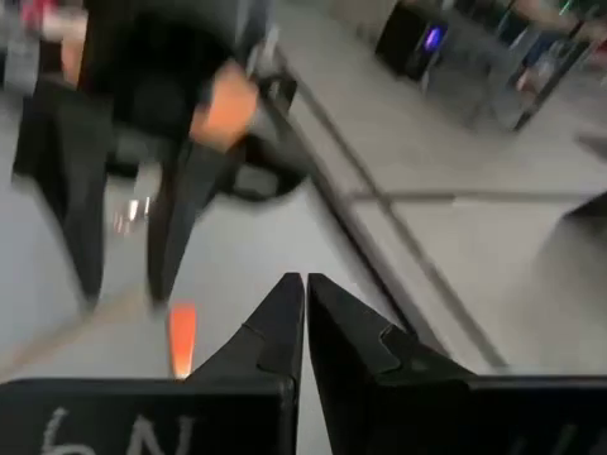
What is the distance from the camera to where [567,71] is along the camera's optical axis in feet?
9.939

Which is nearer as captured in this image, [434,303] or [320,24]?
[434,303]

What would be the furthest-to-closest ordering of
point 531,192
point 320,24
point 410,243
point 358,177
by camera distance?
point 320,24
point 531,192
point 358,177
point 410,243

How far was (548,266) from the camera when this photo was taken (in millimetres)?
2128

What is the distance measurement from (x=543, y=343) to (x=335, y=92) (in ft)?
6.202

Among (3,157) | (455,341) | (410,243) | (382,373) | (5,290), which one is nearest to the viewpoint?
(382,373)

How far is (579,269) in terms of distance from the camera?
220.2 cm

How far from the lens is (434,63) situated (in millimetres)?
3390

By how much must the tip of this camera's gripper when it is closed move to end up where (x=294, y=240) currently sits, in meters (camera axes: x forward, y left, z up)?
(0.308, 0.013, 0.004)

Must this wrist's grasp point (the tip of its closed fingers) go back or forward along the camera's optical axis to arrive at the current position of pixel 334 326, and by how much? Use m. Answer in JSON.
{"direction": "back", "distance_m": 0.029}

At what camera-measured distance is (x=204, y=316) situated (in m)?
0.322

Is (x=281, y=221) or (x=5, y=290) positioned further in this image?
(x=281, y=221)

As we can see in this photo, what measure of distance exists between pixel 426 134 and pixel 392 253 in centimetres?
127.5

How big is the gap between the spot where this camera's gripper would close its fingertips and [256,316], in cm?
3.3

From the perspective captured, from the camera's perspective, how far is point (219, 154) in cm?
20.5

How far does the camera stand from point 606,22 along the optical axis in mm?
2802

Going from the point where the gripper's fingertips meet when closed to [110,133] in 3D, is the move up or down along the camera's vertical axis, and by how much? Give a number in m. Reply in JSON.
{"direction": "up", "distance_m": 0.058}

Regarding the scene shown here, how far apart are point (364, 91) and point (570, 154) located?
1704 mm

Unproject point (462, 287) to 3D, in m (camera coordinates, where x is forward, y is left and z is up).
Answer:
(1.801, -0.671, -0.255)

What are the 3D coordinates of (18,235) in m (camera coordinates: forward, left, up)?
(0.311, 0.228, -0.007)

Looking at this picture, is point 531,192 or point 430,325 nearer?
point 430,325

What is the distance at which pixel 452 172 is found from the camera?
8.221 ft

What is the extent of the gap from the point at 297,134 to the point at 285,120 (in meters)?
0.034

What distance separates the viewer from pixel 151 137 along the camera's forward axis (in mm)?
197

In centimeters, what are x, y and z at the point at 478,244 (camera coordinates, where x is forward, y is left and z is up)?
(206.4, -84.7, -8.3)

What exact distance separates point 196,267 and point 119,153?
17.6 centimetres

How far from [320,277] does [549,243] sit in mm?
2547
